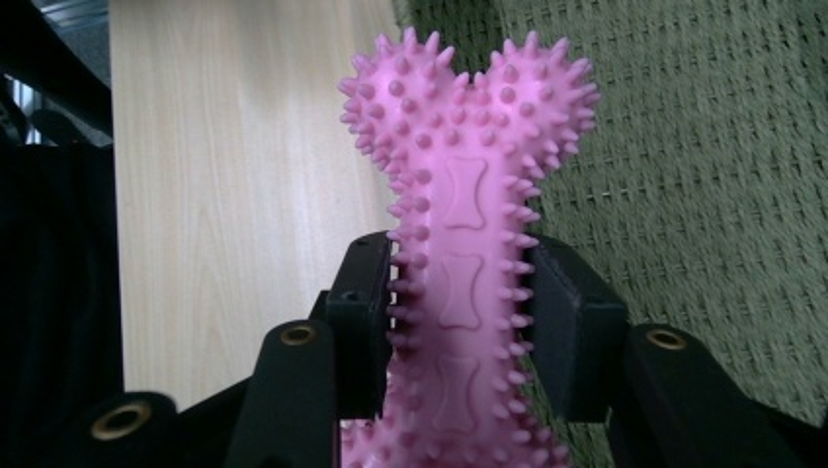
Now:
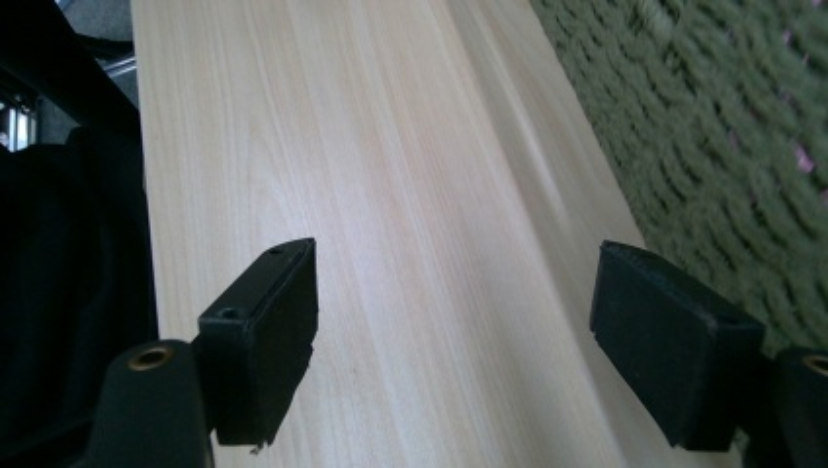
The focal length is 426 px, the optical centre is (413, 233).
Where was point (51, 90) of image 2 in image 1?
[51, 95]
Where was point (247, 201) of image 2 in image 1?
[193, 272]
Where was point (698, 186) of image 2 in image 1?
hidden
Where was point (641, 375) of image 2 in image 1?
on the gripper
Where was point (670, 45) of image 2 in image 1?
hidden
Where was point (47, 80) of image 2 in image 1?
[46, 87]
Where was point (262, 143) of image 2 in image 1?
[208, 224]
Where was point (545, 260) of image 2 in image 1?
hidden
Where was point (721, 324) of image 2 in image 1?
on the gripper
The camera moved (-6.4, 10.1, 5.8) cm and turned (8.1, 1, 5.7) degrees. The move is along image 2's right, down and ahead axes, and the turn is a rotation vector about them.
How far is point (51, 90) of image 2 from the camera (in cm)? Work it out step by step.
In image 1: (51, 95)
Lens distortion: small
Without the rotation = (51, 95) rotated by (-8.1, -1, -5.7) degrees = (40, 193)
Parallax in y = 193 - 90 = 103 px
Pixels from centre = 193 - 233 = -40 px
Depth = (focal length * move down - pixels from centre * move ahead) / parallax = (426 * 10.1 - (-40) * 5.8) / 103 = (4302.6 - (-232)) / 103 = 4534.6 / 103 = 44.0 cm
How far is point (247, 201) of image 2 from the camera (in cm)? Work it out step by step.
In image 1: (193, 272)
Lens distortion: small
Without the rotation = (193, 272) rotated by (-8.1, -1, -5.7) degrees = (186, 358)
Parallax in y = 358 - 201 = 157 px
Pixels from centre = 358 - 233 = 125 px
Depth = (focal length * move down - pixels from centre * move ahead) / parallax = (426 * 10.1 - 125 * 5.8) / 157 = (4302.6 - 725) / 157 = 3577.6 / 157 = 22.8 cm
